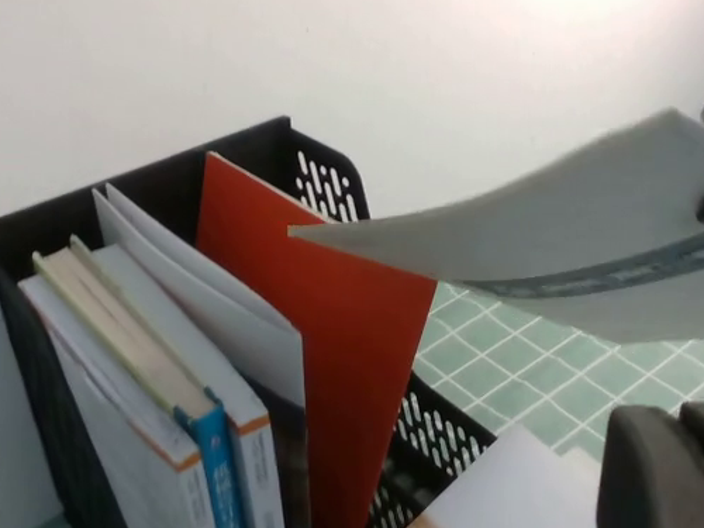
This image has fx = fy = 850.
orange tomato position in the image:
no orange tomato in view
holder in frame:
true
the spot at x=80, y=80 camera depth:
0.542 m
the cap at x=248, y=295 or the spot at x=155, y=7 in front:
can't see any cap
